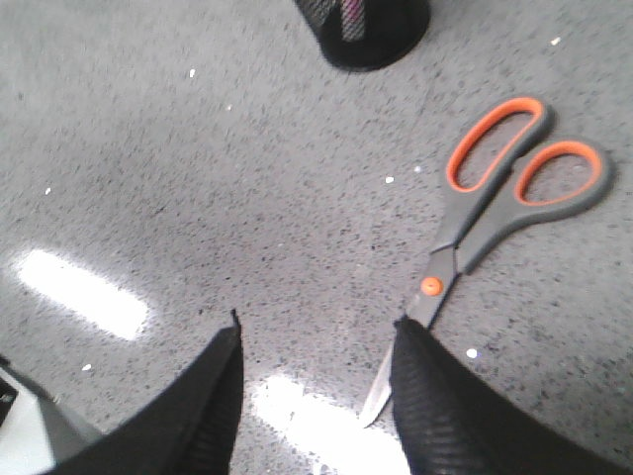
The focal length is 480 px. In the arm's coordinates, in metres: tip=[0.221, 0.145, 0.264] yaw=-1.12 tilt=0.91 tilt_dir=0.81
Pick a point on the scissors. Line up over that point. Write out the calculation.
Scissors: at (489, 210)
Spot straight below the gripper: (452, 414)
Offset right in the picture ≈ 0.037 m
Offset up in the picture ≈ 0.098 m
Picture right, in the arm's axes = (cos(yaw), sin(yaw)) = (cos(-1.12), sin(-1.12)) = (0.436, -0.900)
Picture up, in the arm's axes = (-sin(yaw), cos(yaw)) = (0.900, 0.436)
Move = offset right × picture right + offset up × picture up = 0.037 × (0.436, -0.900) + 0.098 × (0.900, 0.436) = (0.104, 0.009) m
Goal = tip + move = (0.221, 0.145) + (0.104, 0.009) = (0.325, 0.154) m
Length of the move = √(0.104² + 0.009²) = 0.104 m
Lined up to begin with (within 0.02 m)? 0.104 ≥ 0.02, so no
